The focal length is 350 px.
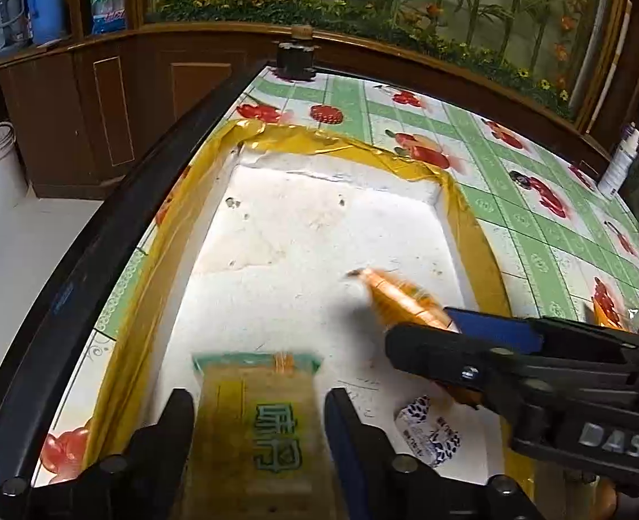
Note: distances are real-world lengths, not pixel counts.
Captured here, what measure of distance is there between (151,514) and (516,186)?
18.96 inches

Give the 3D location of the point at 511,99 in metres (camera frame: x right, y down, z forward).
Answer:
(0.759, -0.631, 1.102)

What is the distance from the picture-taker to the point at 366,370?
0.178 metres

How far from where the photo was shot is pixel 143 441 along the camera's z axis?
7.6 centimetres

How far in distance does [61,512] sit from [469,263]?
25.2 cm

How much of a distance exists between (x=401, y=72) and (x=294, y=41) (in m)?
0.760

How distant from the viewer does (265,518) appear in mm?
92

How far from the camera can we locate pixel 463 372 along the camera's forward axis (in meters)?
0.108

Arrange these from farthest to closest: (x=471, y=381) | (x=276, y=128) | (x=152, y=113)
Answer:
(x=152, y=113) > (x=276, y=128) > (x=471, y=381)

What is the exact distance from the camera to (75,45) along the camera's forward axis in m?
0.840

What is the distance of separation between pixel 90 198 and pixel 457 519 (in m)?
1.645

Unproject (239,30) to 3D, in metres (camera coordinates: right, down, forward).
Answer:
(-0.227, -0.792, 0.987)

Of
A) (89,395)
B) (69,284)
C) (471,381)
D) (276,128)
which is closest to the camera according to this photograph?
(471,381)

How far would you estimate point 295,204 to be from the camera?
0.850 ft

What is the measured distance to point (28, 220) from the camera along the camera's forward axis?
45.69 inches

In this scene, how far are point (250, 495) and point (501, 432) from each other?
0.135m

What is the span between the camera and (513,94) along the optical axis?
110.0cm

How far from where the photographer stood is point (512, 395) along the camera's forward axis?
0.266ft

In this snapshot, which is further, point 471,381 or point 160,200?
point 160,200

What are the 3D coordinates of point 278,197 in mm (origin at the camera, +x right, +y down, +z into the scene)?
(-30, -47, 260)

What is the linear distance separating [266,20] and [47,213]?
1218 millimetres

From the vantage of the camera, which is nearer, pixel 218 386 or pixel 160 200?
pixel 218 386

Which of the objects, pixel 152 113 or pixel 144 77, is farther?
pixel 152 113
